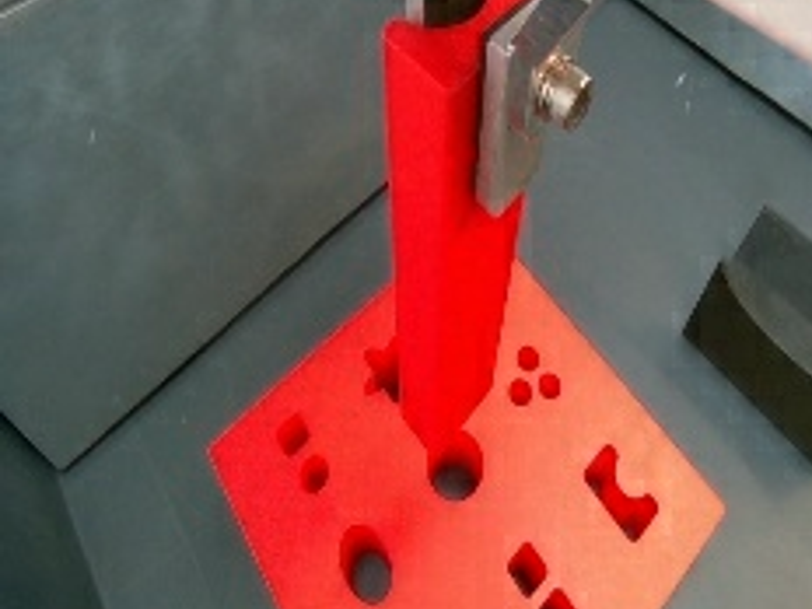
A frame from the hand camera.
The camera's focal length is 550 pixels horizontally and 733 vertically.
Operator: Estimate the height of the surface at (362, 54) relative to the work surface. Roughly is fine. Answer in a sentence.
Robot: It's 9 centimetres up.
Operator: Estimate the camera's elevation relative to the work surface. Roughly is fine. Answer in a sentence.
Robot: The camera is at 38 centimetres.
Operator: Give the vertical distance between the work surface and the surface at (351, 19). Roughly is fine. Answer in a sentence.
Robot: Its height is 11 centimetres.
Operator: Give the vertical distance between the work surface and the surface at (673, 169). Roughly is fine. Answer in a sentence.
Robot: Its height is 0 centimetres.
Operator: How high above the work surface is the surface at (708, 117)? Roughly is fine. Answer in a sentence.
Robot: Its height is 0 centimetres.
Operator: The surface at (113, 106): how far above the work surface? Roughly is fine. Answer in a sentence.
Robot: Its height is 15 centimetres.
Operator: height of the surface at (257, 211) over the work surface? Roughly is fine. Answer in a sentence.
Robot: It's 5 centimetres up.
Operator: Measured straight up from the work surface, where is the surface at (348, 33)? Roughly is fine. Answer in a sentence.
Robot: It's 11 centimetres up.
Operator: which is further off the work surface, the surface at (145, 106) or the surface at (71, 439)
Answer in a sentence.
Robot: It's the surface at (145, 106).
